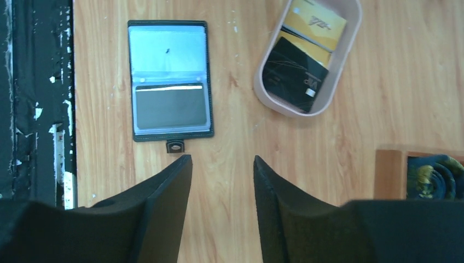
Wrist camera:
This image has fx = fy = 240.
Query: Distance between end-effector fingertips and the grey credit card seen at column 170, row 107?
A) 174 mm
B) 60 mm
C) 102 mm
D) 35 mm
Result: A)
